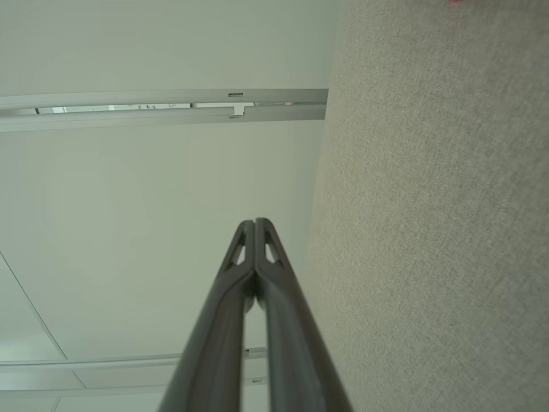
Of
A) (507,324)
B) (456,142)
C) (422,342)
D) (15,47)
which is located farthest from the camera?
(15,47)

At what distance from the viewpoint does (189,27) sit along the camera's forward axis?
1.826 feet

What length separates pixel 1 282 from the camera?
76.0cm

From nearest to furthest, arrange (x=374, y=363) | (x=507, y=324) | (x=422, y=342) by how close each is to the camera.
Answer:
(x=507, y=324) < (x=422, y=342) < (x=374, y=363)

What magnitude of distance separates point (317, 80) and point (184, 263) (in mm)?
633

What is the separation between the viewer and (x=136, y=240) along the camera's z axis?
2.531 ft

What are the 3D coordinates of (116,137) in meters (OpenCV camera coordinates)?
(-0.372, -0.162, 0.631)

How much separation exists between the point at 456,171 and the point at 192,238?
743 millimetres

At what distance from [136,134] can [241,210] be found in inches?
13.33

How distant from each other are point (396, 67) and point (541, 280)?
16.6 centimetres

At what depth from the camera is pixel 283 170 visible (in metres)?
0.760

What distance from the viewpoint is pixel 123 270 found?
81.5 centimetres

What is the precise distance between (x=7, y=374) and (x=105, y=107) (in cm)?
122.4

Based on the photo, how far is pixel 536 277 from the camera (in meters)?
0.131

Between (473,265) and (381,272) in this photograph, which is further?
(381,272)

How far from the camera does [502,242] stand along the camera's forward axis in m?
0.145

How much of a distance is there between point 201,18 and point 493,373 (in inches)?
26.38

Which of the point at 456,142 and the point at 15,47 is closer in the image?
the point at 456,142

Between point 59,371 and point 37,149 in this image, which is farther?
point 59,371

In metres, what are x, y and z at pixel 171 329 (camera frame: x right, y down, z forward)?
(-0.374, 0.456, 1.001)

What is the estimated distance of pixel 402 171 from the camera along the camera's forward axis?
0.217 meters

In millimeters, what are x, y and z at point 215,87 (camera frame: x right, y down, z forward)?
(-133, -268, 627)

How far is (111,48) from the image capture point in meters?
0.545
